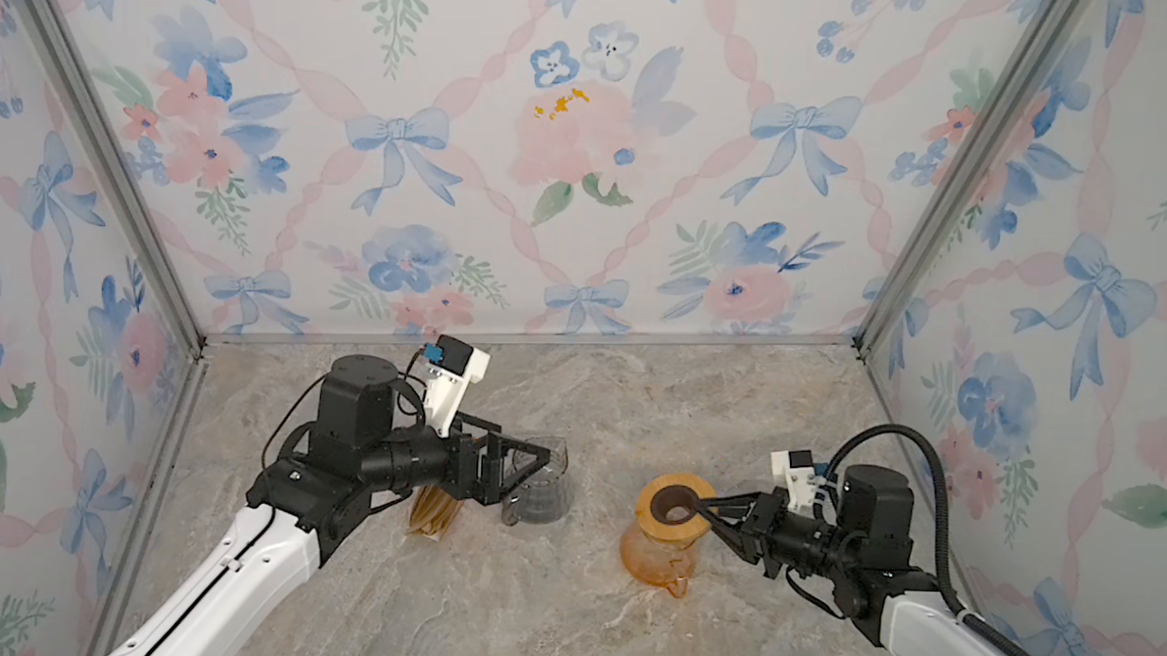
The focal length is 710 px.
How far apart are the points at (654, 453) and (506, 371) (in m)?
0.29
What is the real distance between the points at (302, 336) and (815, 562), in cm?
91.9
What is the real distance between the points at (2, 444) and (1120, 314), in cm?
124.5
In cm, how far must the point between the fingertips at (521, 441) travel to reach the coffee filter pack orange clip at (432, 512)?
27.6
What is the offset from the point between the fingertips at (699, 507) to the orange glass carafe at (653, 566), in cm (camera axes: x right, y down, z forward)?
-2.9, 9.8, 11.7
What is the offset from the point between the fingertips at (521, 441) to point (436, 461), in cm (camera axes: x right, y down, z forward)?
-8.3, 1.5, -8.0
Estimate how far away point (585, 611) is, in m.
0.93
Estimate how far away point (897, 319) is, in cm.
121.0
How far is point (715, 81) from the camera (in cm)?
94.6
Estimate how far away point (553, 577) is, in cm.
96.3
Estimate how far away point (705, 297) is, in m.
1.23
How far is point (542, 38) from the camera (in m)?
0.90
